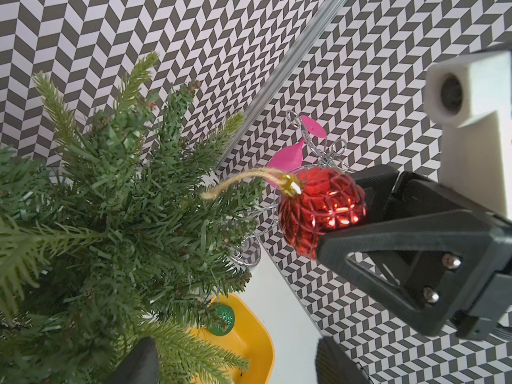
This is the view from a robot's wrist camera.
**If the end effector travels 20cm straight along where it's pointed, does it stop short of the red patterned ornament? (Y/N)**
N

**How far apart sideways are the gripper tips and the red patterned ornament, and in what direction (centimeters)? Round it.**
right by 6

